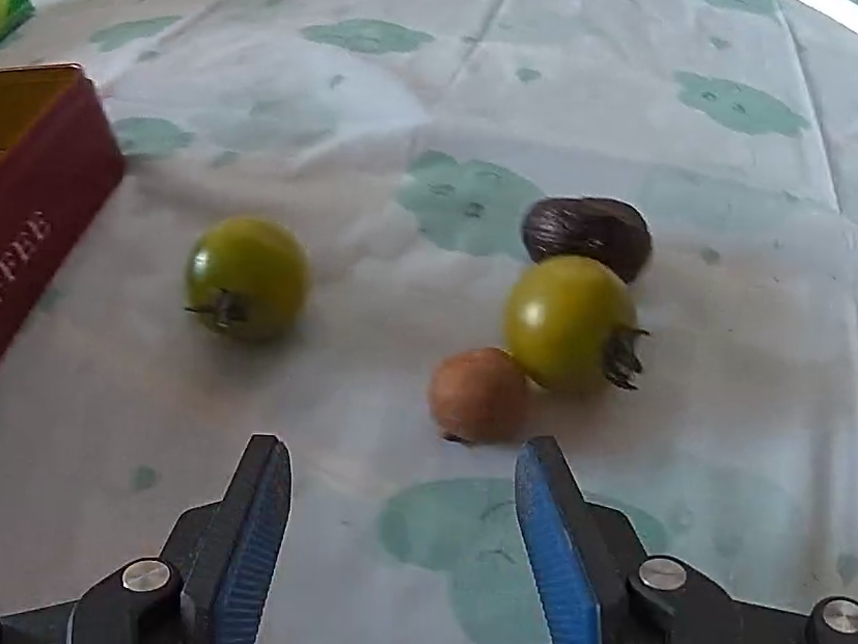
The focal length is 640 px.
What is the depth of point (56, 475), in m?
0.162
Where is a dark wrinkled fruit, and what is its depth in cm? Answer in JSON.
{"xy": [609, 233], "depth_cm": 16.8}
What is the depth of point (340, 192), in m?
0.229
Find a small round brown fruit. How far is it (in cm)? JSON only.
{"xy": [476, 392], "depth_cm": 15.0}
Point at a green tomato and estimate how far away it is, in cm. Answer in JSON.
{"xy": [246, 270], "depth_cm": 16.9}
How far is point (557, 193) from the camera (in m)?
0.219
